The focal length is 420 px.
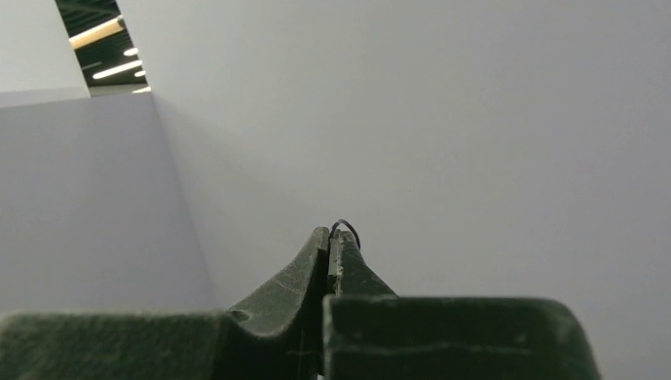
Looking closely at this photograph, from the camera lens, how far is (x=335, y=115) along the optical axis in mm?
768

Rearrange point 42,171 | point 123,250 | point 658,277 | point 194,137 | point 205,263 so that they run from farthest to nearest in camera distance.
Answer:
point 205,263, point 194,137, point 123,250, point 42,171, point 658,277

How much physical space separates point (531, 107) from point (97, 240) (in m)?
0.839

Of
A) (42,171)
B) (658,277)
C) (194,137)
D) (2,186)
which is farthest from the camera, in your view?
(194,137)

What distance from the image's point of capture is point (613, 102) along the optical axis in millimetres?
554

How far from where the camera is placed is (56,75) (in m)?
1.029

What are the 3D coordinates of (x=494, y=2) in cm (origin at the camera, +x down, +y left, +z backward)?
(-26.7, -22.6, -58.9)

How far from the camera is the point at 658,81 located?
52.2 centimetres

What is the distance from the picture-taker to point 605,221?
1.963ft

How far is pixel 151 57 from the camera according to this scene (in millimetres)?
967

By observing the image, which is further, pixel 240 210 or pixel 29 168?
pixel 240 210

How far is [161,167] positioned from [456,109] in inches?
27.30

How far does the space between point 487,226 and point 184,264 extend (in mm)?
719

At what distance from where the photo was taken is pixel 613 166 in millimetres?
574

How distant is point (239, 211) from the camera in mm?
966

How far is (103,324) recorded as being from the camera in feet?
0.110

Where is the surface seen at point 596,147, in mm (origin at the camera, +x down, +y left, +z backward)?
(-60, -368, -578)

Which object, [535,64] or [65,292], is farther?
[65,292]

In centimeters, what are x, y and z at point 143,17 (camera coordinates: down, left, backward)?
(-38.3, 42.4, -94.1)

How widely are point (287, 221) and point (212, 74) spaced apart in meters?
0.346

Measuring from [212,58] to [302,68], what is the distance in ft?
0.731

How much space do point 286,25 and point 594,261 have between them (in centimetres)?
64.5
